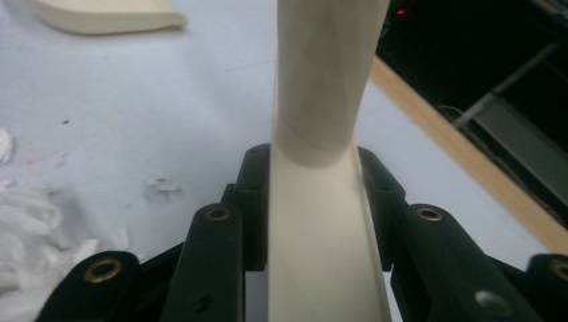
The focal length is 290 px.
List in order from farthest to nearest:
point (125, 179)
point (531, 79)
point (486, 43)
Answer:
point (486, 43)
point (531, 79)
point (125, 179)

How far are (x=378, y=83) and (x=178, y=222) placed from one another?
0.881 ft

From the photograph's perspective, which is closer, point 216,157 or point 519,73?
point 216,157

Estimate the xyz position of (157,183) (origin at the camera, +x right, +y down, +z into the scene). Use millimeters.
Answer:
(-70, 12, 161)

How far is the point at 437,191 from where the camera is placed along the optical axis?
0.816 feet

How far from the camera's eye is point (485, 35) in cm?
125.5

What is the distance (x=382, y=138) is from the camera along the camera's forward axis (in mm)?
263

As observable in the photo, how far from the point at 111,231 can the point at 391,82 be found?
332 millimetres

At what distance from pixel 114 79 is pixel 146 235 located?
4.41 inches

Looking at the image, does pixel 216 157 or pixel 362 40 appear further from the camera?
pixel 216 157

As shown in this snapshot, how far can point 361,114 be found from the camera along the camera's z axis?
10.79 inches

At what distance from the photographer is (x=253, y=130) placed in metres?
0.212

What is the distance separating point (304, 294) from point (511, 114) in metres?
1.536

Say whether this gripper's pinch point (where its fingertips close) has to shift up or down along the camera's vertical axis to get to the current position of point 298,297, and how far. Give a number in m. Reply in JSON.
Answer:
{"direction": "down", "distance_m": 0.025}

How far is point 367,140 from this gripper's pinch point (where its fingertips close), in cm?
15.8

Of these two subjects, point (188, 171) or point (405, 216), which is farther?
point (188, 171)

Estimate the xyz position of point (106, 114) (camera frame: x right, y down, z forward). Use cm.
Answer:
(-10.7, -2.8, 17.5)

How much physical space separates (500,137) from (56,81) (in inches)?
61.98

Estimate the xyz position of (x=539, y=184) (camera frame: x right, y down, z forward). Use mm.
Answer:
(1124, 104, 1270)

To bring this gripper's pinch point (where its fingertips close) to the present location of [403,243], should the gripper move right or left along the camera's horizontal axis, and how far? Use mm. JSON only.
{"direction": "right", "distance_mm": 21}

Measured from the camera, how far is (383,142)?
0.260 metres

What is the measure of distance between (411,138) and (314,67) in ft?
0.778

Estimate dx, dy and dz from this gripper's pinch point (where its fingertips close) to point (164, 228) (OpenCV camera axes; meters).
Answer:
(-0.070, 0.028, 0.036)

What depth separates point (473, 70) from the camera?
1.315 m

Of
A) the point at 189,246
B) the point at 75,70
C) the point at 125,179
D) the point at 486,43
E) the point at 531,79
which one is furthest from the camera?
the point at 486,43

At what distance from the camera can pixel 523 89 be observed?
117.9 cm

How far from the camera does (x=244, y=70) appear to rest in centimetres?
24.8
